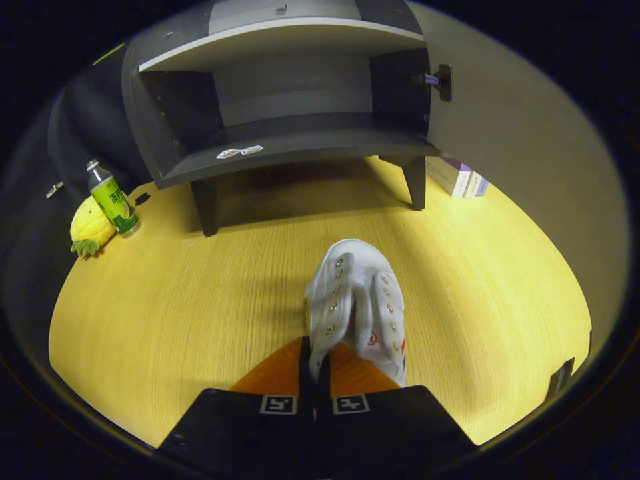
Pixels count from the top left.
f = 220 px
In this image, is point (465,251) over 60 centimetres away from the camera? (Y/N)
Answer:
N
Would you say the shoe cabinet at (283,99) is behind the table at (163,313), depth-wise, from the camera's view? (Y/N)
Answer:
Y
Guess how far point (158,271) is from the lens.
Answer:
approx. 24.6 centimetres
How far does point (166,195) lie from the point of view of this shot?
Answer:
approx. 40.6 centimetres
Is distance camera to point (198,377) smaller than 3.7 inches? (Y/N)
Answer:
N
